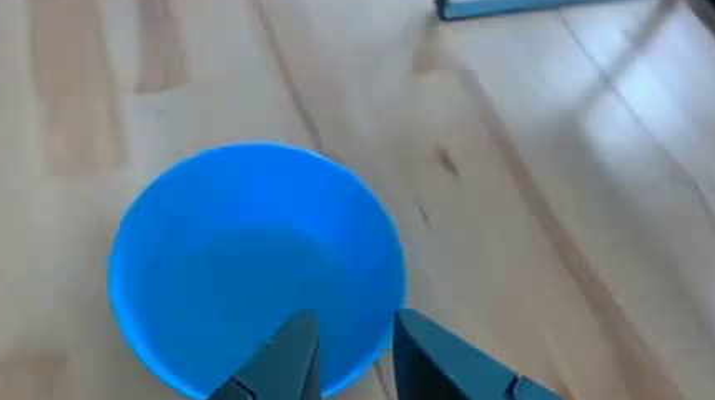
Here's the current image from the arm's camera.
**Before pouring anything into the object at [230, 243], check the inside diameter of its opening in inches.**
4.4 inches.

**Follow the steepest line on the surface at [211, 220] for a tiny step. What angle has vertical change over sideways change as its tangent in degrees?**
65°.

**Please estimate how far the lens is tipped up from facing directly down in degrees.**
35°.

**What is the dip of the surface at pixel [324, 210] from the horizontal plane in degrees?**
69°.

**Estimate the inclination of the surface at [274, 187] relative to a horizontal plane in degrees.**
69°.

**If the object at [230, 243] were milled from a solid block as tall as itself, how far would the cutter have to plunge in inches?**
1.7 inches.

